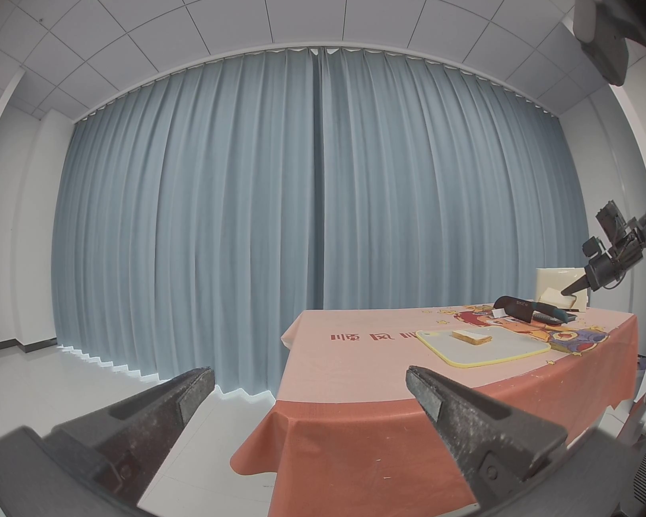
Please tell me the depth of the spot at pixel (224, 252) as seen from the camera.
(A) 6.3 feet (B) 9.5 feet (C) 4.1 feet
(C)
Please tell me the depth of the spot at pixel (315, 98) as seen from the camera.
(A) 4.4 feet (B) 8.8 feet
(A)
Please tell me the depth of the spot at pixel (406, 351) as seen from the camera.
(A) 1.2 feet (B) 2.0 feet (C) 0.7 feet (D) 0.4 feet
(A)
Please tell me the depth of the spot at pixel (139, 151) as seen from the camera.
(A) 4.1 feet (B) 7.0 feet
(A)
